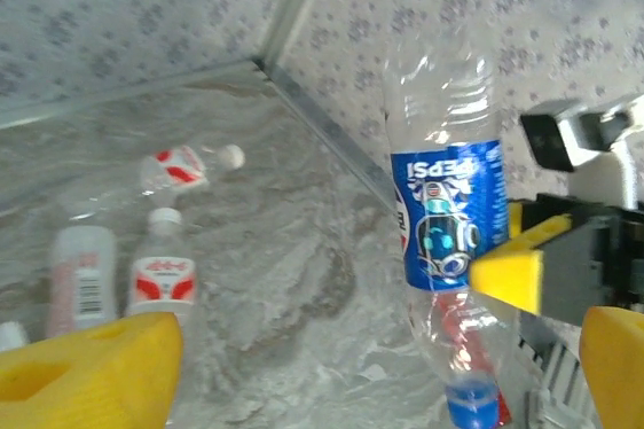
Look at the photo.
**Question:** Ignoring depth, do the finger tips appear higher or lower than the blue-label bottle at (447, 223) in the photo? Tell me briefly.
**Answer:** The finger tips are lower in the photo.

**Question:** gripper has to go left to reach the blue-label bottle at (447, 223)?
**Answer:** No.

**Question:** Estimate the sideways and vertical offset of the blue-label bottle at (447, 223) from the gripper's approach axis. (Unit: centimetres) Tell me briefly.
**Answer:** You'd move 3.7 centimetres right and 5.9 centimetres down.

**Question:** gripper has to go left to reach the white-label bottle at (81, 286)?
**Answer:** Yes.

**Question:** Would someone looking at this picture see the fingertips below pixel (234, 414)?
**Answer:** No.

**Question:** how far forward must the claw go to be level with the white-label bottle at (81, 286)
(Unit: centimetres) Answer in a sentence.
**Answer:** For the fingertips to be even with the white-label bottle at (81, 286), the arm must advance 24.2 centimetres.

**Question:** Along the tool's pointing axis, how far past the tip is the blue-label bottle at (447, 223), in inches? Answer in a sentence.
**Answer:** In the pointing direction, the distance still to close between the jaws and the blue-label bottle at (447, 223) is 5.3 inches.

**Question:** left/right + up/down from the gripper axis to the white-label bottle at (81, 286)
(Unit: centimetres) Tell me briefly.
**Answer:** It's 26.5 centimetres left and 19.8 centimetres down.

